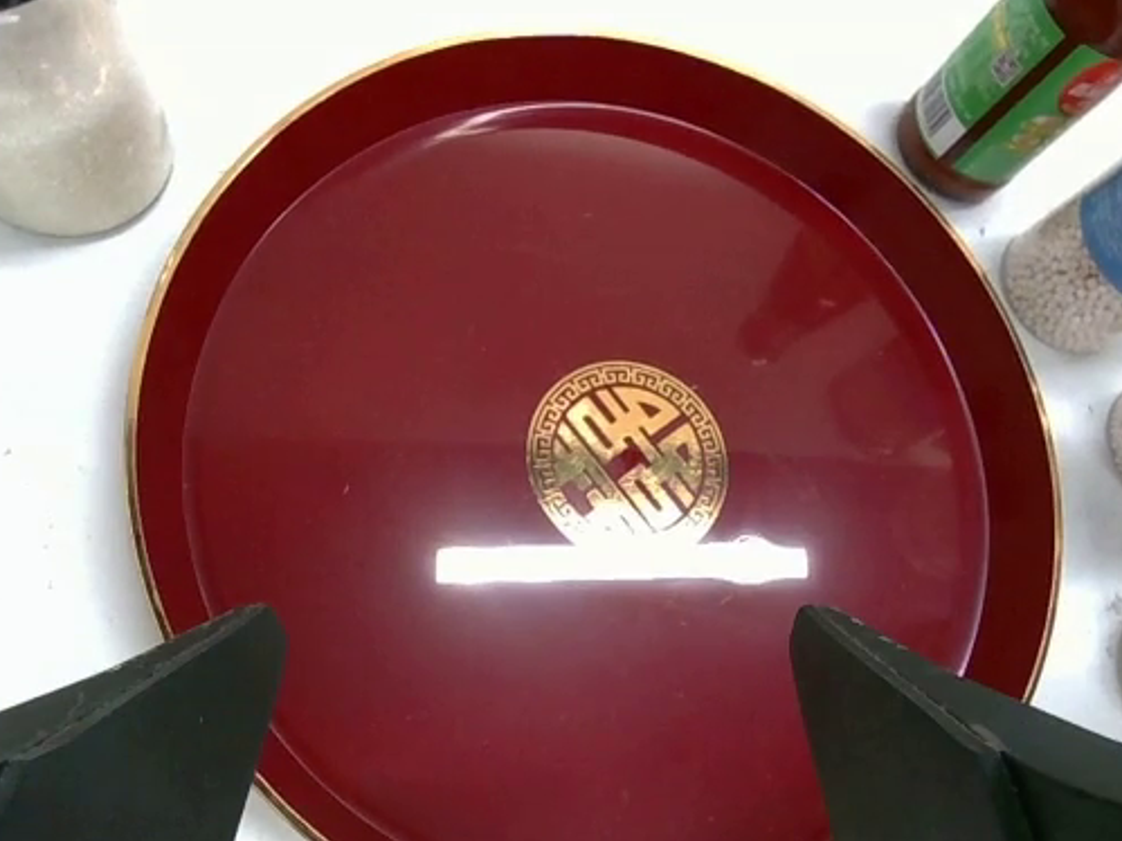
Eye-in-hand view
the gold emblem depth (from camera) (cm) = 30
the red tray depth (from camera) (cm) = 30
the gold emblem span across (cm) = 7
